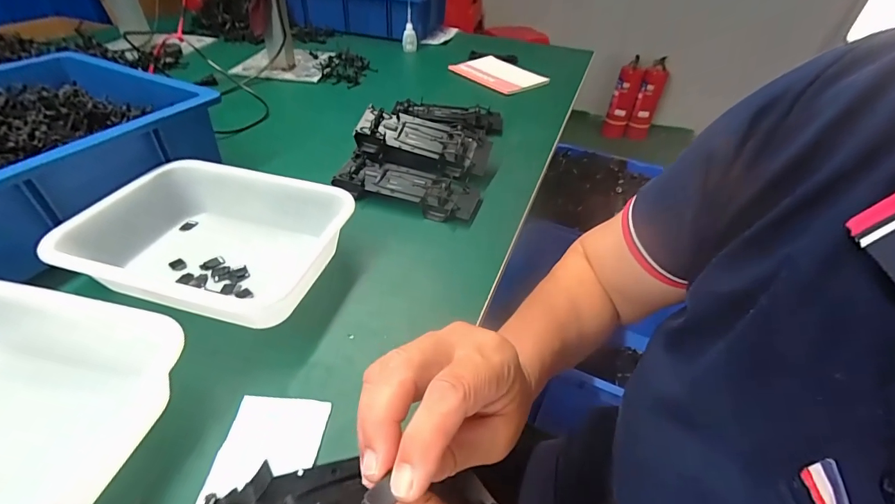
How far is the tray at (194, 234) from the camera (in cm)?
42.3
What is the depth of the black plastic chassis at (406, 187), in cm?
54.9
